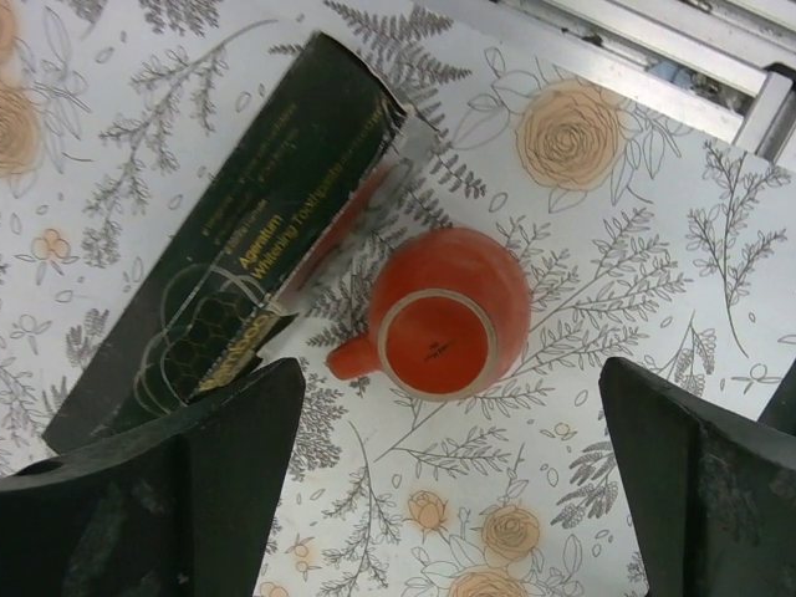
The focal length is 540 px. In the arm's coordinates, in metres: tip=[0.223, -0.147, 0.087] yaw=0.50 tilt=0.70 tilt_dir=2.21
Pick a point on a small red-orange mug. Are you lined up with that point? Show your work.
Small red-orange mug: at (443, 341)
Going straight down, the gripper lands at: (460, 347)
Error right in the picture: about -0.006 m
Error up in the picture: about 0.002 m
Picture right, in the arm's axes = (cos(yaw), sin(yaw)) = (cos(0.50), sin(0.50)) = (0.878, 0.479)
Picture up, in the arm's axes = (-sin(yaw), cos(yaw)) = (-0.479, 0.878)
Move = error right * picture right + error up * picture up = -0.006 * (0.878, 0.479) + 0.002 * (-0.479, 0.878) = (-0.006, -0.001) m
Goal = tip + move = (0.223, -0.147) + (-0.006, -0.001) = (0.217, -0.148) m
Distance to move = sqrt((-0.006)^2 + (-0.001)^2) = 0.006 m
Lined up (within 0.02 m)? 0.006 < 0.02, so yes
